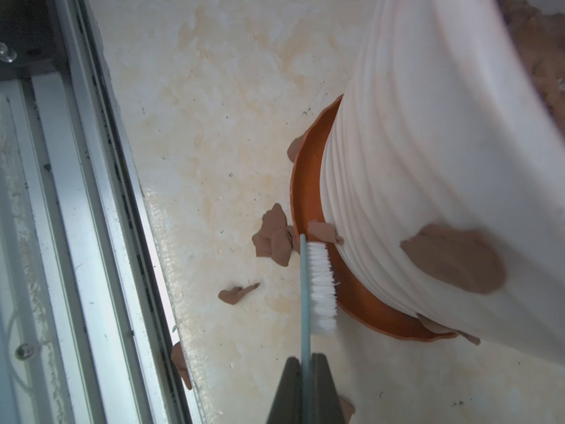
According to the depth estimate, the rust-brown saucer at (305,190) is 20.6 centimeters from the camera.
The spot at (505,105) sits 4.5 centimeters from the camera.
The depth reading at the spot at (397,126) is 6.9 centimeters.
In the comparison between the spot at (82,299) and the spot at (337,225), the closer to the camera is the spot at (337,225).
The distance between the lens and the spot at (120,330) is 18.9 centimeters.
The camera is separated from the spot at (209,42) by 24.4 centimeters.
